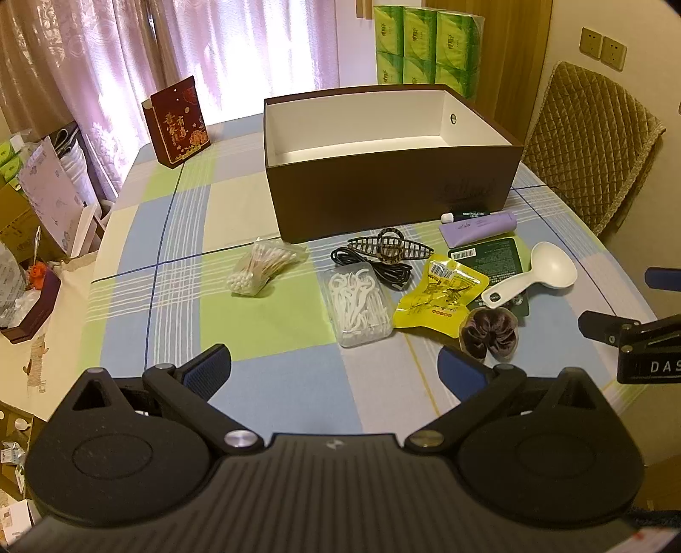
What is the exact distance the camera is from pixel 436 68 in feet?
1.917

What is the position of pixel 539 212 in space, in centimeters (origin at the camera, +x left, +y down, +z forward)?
(-33.7, -9.6, 43.7)

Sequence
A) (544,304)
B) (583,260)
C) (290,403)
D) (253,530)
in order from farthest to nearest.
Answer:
(583,260), (544,304), (290,403), (253,530)

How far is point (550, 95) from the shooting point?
2.365 ft

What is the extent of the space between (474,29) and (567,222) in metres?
0.432

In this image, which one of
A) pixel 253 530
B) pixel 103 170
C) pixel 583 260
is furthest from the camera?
pixel 103 170

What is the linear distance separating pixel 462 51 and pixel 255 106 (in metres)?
1.214

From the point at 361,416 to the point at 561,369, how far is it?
0.228 m

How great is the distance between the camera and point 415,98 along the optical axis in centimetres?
51.6

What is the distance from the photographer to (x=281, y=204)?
0.364 meters

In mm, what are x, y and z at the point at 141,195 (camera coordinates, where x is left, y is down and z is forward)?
(372, -146, 519)

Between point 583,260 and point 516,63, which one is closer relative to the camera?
point 583,260

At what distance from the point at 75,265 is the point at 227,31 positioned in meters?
1.200

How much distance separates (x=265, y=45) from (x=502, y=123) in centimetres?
111.2

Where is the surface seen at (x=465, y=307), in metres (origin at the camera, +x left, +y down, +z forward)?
(-0.136, 0.038, 0.308)

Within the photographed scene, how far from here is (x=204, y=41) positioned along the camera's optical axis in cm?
110.9

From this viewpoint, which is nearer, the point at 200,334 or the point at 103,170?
the point at 200,334

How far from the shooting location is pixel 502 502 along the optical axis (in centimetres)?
3.8

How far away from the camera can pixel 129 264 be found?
407mm

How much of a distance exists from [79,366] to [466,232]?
54.5 cm

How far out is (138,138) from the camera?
4.253 ft

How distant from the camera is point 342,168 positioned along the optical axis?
1.117ft

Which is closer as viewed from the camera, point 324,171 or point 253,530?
point 253,530
